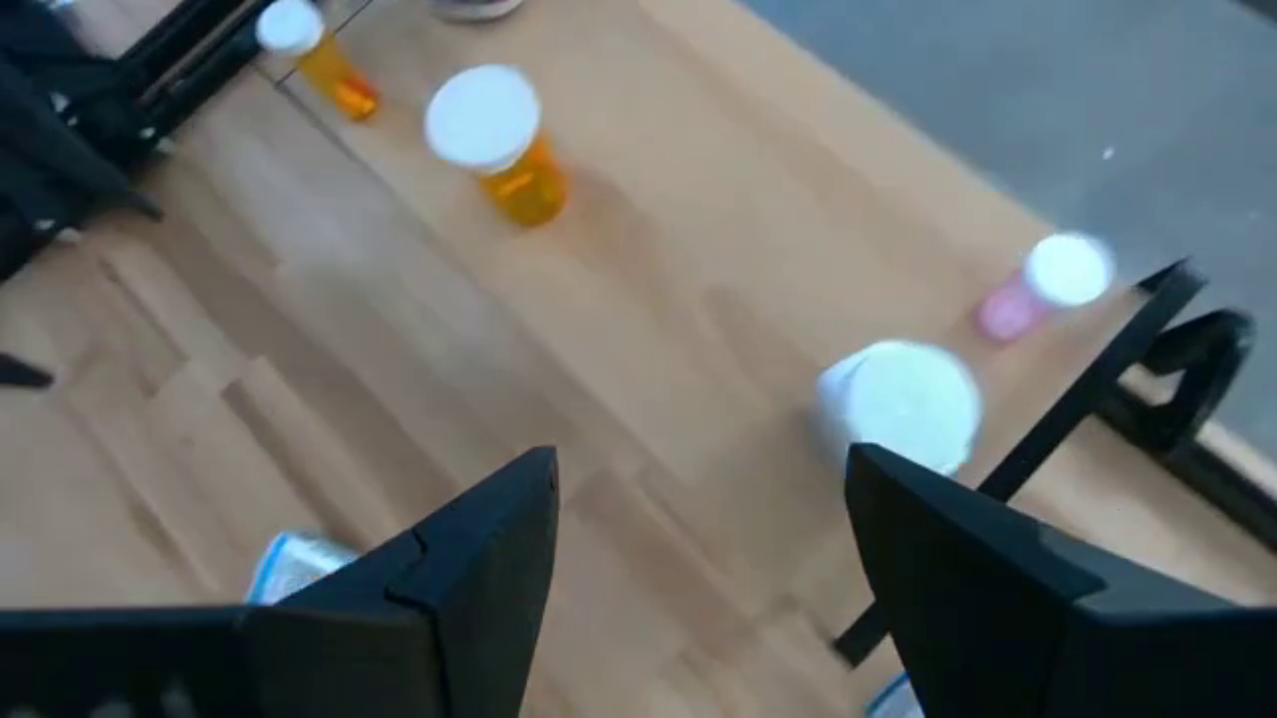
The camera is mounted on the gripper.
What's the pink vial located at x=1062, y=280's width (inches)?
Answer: My estimate is 0.8 inches.
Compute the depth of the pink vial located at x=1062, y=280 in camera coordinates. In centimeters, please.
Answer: Approximately 22.0 centimeters.
